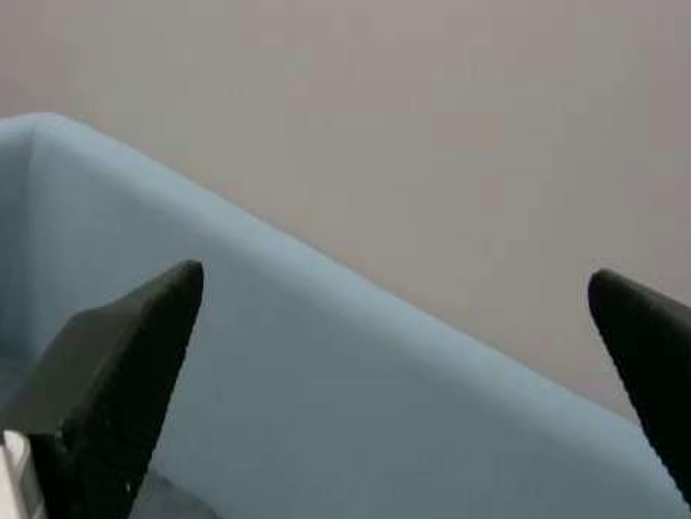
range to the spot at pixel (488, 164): 17.5 in
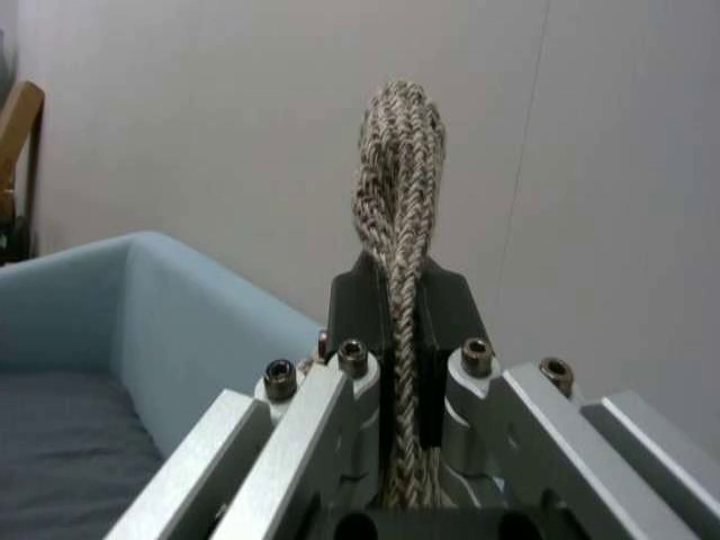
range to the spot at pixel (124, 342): 46.3 in
